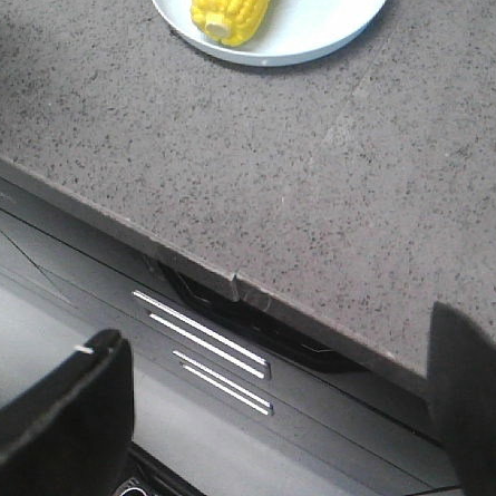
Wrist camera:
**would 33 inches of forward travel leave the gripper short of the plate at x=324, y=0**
Nope

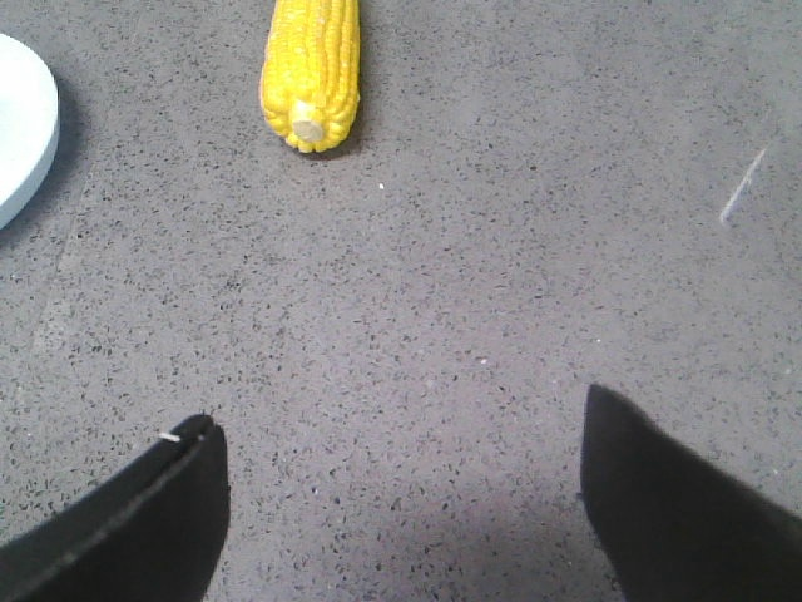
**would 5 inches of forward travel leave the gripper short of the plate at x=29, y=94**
Yep

